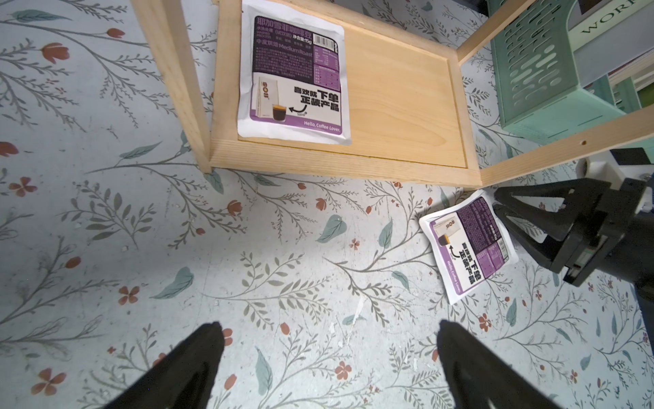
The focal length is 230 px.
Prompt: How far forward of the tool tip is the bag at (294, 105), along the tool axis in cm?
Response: 14.6cm

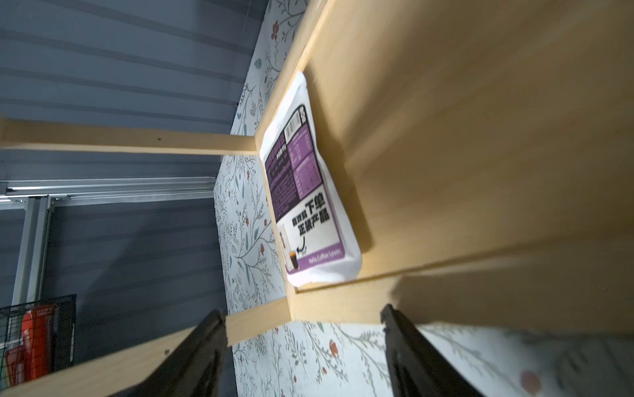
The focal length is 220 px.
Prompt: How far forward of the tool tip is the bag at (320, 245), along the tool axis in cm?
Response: 4.6cm

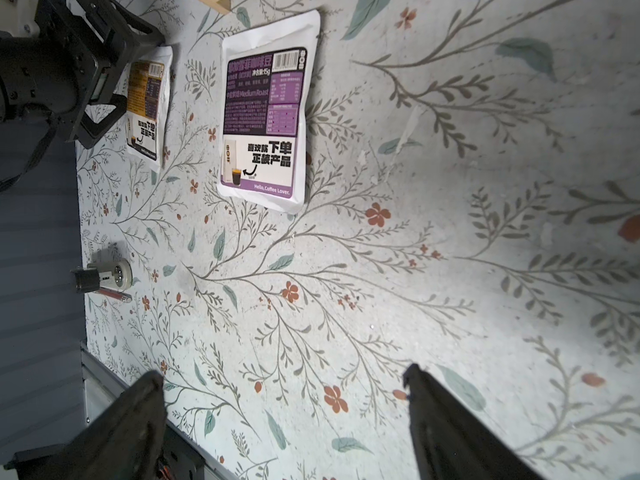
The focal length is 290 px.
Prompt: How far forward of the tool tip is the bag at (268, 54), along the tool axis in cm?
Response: 17.8cm

